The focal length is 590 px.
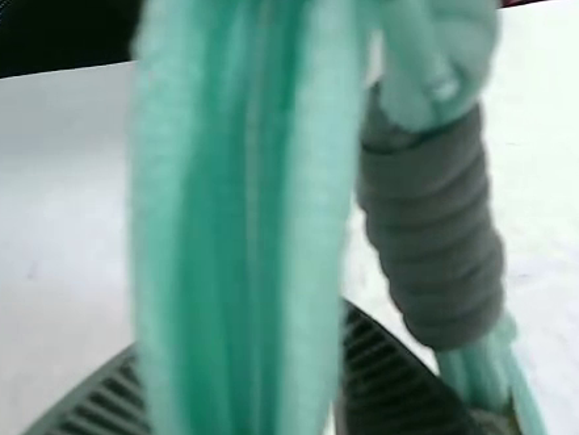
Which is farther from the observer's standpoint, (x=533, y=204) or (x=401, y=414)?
(x=533, y=204)

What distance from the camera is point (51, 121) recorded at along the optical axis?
0.371 metres

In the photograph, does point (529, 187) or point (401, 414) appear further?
point (529, 187)

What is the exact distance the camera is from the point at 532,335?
0.923 feet

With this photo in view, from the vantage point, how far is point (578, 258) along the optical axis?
31.4 cm

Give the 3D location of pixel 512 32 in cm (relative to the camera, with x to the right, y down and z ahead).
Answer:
(17.6, -14.7, 47.7)

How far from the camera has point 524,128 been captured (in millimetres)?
388

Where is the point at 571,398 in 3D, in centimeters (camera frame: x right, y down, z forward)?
(11.8, 7.6, 26.0)

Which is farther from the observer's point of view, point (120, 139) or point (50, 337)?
point (120, 139)

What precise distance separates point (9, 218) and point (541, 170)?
0.306 meters

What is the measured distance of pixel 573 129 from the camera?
389 millimetres

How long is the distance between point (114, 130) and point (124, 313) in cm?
13.5

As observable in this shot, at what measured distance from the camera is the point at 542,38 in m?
0.469

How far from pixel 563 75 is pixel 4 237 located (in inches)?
15.17

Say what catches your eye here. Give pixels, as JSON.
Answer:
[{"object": "teal mesh pouch", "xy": [227, 210]}]

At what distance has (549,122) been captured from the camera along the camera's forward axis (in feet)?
1.287

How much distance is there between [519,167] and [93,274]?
251 millimetres

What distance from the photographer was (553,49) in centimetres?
45.8
